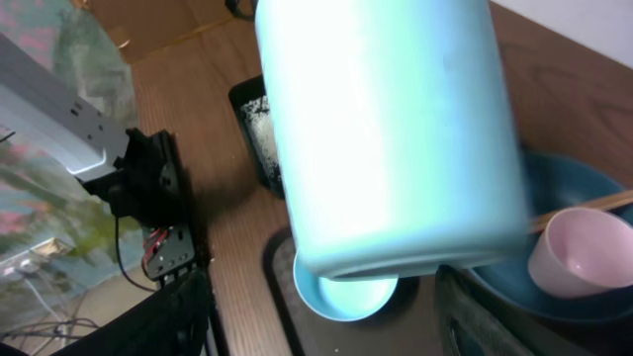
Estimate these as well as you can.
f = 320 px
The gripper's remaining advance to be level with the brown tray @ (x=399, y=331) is 7.1 inches.
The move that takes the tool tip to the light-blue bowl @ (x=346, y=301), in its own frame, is 1.5 inches right, 8.8 inches down and 8.5 inches forward.
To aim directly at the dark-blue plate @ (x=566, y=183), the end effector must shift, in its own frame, down.
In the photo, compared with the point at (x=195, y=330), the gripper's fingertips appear higher.
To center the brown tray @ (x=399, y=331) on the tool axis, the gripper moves 3.7 inches right and 9.2 inches down.
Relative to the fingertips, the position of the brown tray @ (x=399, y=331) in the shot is lower.
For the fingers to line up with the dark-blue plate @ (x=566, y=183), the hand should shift 12.2 inches right.
